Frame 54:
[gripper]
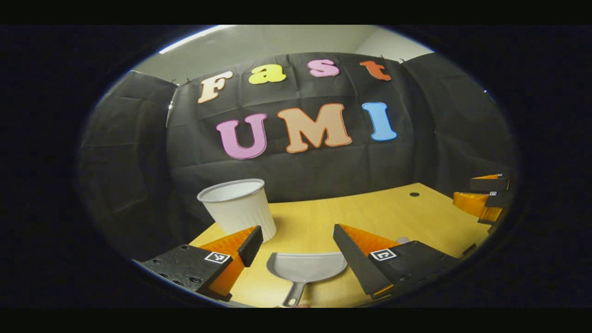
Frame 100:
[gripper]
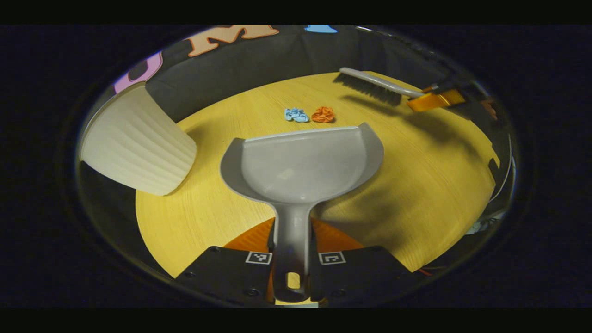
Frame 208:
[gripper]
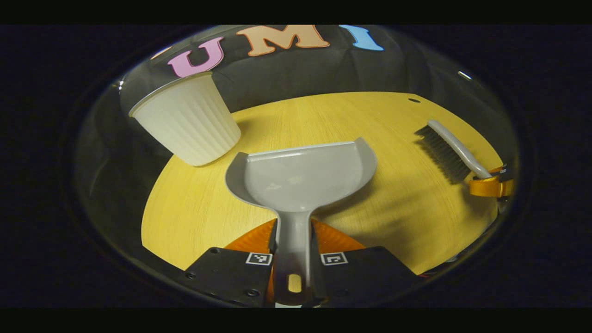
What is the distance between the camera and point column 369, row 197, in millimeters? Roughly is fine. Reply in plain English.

The camera sees point column 369, row 197 at a depth of 156 millimetres.

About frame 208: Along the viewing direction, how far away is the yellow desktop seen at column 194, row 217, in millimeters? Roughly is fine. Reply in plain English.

The camera depth at the yellow desktop seen at column 194, row 217 is 184 millimetres.

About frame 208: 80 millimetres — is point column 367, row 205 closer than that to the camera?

No.

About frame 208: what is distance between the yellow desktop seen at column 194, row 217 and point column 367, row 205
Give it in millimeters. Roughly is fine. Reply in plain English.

Taking depth into account, the yellow desktop seen at column 194, row 217 and point column 367, row 205 are 253 millimetres apart.

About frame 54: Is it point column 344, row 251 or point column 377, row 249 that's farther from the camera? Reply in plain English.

Comparing point column 377, row 249 and point column 344, row 251, the more distant object is point column 344, row 251.

